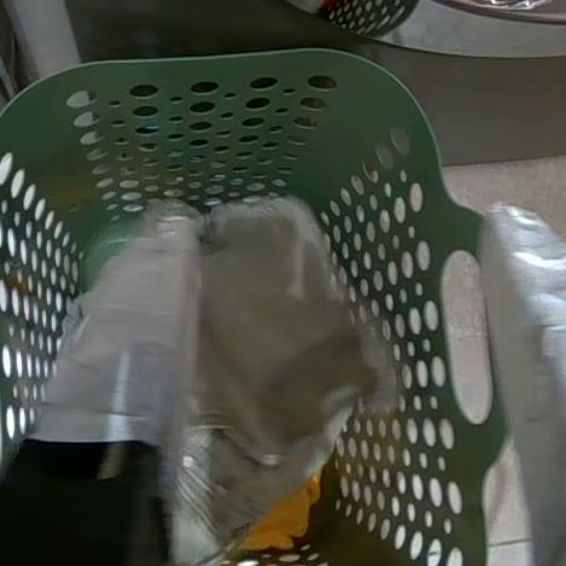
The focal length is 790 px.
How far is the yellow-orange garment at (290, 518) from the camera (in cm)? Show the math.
True size ≈ 7.6 cm
Edge pixels: (258, 549), (319, 493)
Apparent size = √((319 - 258)² + (549 - 493)²) = 83 px
Distance from the camera = focal length × true size / apparent size = 790 × 7.6 / 83 = 72.3 cm
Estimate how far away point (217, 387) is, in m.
0.619
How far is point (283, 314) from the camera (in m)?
0.619
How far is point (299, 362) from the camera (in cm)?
61.8
